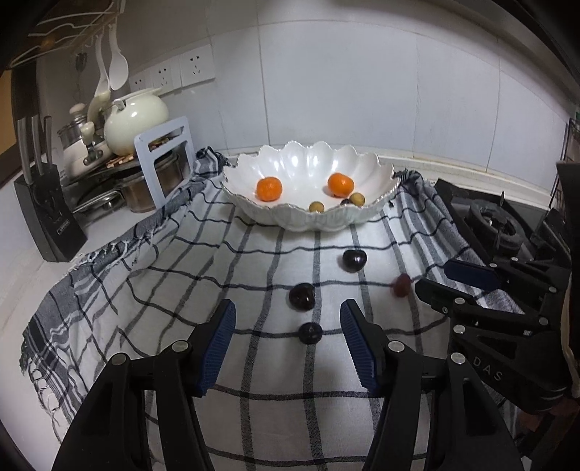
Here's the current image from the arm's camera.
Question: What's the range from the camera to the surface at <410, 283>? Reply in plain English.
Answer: The camera sees the surface at <410, 283> at a depth of 225 millimetres.

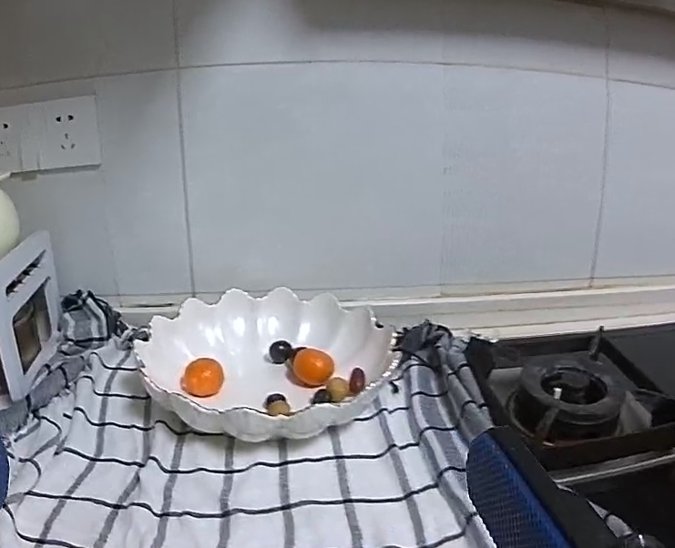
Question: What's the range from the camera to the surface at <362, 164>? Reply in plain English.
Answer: The camera sees the surface at <362, 164> at a depth of 705 millimetres.

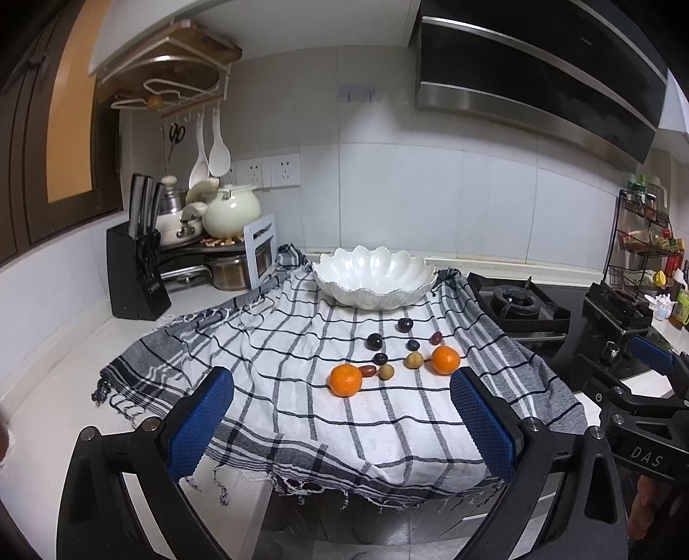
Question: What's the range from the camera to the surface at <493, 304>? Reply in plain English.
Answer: The camera sees the surface at <493, 304> at a depth of 505 millimetres.

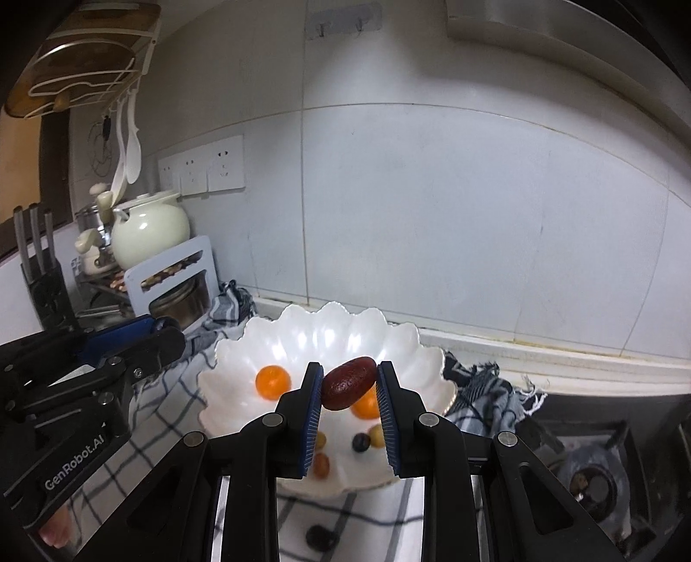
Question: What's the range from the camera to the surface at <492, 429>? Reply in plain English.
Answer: The camera sees the surface at <492, 429> at a depth of 239 millimetres.

